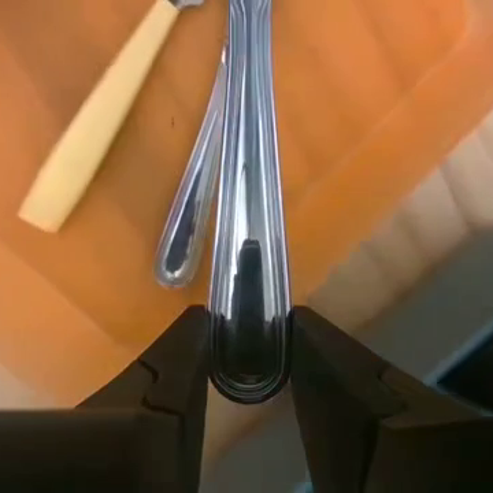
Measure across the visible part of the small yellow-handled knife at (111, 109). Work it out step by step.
Physical size ≈ 1.7 cm
Edge pixels: (90, 96), (125, 118)
Apparent size = √((125 − 90)² + (118 − 96)²) = 41 px
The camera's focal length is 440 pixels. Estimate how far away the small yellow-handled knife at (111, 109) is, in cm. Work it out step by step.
Distance = focal length × physical size ÷ apparent size = 440 × 1.7 ÷ 41 = 18.2 cm
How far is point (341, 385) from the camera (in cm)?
7.0
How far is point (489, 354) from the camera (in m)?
0.232
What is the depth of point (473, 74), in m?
0.216
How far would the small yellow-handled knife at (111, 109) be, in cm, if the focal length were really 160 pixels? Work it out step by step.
Distance = focal length × physical size ÷ apparent size = 160 × 1.7 ÷ 41 = 6.6 cm
